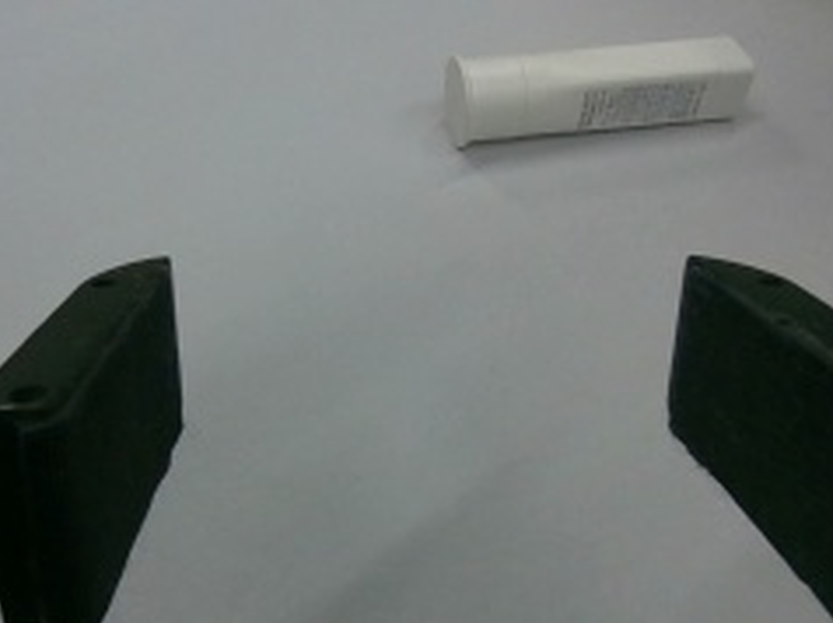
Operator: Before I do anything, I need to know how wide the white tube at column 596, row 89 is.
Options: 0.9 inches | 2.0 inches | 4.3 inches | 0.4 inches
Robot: 0.9 inches
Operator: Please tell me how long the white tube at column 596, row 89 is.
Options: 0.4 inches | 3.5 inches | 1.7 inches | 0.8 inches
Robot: 3.5 inches
